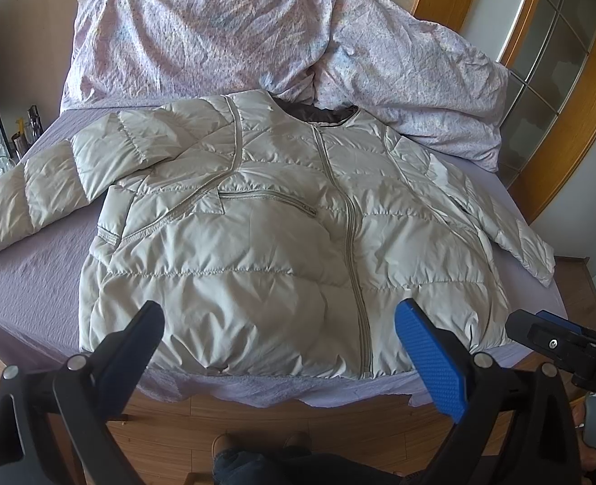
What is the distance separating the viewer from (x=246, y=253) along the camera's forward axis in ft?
0.80

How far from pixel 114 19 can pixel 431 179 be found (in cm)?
73.3

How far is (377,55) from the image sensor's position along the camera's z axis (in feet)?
1.63

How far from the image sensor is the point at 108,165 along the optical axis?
29.0 cm

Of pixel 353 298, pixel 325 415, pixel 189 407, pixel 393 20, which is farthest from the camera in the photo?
pixel 325 415

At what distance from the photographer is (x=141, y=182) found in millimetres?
290

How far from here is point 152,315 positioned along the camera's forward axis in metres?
0.10

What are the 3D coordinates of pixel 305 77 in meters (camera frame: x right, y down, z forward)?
(0.021, -0.346, 0.515)

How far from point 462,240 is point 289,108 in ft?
1.32

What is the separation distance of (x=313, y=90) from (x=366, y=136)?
0.16m

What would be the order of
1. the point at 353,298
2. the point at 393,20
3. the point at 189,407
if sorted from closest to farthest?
the point at 353,298
the point at 393,20
the point at 189,407

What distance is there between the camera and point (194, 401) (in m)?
0.78

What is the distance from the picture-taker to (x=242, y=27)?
1.375ft

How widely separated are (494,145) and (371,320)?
69.5cm

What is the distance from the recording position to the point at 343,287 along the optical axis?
288 mm

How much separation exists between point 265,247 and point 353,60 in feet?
1.60

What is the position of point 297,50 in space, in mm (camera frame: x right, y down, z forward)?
(5, -392, 475)

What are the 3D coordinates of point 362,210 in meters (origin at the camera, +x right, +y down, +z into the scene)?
(0.083, -0.041, 0.352)

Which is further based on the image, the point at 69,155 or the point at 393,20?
the point at 393,20

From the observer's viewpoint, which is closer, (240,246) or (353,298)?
(240,246)

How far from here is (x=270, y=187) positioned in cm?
30.3

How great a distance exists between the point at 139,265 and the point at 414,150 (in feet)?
1.80

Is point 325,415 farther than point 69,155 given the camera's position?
Yes
